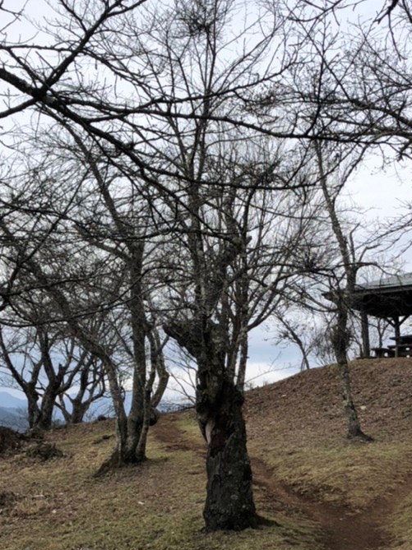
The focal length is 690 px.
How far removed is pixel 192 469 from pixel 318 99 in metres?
12.4

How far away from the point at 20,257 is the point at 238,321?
22.3ft

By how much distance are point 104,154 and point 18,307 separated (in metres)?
1.51

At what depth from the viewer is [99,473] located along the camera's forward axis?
49.0 ft

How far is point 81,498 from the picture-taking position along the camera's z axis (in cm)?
1273

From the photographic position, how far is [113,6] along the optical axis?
3.22m

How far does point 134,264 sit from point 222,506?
5661 mm

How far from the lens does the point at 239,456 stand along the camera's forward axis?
9421mm

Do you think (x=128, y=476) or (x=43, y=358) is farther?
(x=43, y=358)

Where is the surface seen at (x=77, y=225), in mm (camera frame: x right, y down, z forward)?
(-680, -248, 3902)

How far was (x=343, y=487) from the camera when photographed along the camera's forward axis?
1226 centimetres

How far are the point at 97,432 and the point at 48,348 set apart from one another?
3.53 meters

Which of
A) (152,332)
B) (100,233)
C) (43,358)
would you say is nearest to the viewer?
(100,233)

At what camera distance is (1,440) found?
68.5ft

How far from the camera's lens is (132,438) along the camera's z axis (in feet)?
51.9

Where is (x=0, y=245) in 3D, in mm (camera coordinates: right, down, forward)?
(-1165, -149, 4176)

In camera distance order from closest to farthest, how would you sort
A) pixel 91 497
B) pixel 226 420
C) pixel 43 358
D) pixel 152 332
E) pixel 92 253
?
1. pixel 92 253
2. pixel 226 420
3. pixel 91 497
4. pixel 152 332
5. pixel 43 358

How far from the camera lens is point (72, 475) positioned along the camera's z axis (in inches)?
609

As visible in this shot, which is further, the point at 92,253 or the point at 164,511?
the point at 164,511

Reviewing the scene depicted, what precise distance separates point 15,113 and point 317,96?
1378mm

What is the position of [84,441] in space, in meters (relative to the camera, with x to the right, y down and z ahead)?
(-3.95, 5.42, 22.45)

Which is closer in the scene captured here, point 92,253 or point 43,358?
point 92,253

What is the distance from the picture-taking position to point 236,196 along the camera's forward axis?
4214mm
